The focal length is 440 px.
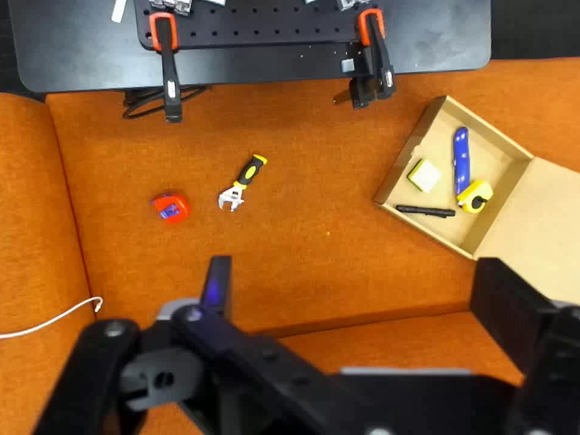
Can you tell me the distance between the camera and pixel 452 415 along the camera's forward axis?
0.281ft

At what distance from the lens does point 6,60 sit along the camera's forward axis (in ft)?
3.868

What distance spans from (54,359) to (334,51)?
0.685m

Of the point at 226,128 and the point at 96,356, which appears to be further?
the point at 226,128

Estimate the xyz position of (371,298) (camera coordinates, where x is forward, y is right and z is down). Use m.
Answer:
(0.991, 0.179, 0.179)

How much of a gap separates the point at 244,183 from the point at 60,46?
0.427 metres

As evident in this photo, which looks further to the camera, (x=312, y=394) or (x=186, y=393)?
(x=186, y=393)

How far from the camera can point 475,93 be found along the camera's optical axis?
958 mm

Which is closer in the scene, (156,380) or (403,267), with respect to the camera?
(156,380)

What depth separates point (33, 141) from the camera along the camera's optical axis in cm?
74.5

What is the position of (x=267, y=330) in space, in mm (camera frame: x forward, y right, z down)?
(952, -49, 243)

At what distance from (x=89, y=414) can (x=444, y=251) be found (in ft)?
3.294

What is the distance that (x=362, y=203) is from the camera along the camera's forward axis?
0.956 m

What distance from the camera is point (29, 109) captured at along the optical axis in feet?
2.450

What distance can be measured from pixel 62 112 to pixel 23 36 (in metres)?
0.320

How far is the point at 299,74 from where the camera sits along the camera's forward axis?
1.897ft

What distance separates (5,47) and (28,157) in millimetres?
658

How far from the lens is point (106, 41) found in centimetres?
53.1

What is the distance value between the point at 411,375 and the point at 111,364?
65mm

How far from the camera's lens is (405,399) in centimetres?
8.9

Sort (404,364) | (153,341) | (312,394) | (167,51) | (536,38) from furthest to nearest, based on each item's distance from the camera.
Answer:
(536,38) → (404,364) → (167,51) → (153,341) → (312,394)

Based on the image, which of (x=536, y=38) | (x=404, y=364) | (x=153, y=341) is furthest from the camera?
(x=536, y=38)

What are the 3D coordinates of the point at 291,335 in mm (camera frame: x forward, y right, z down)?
(964, 3, 256)
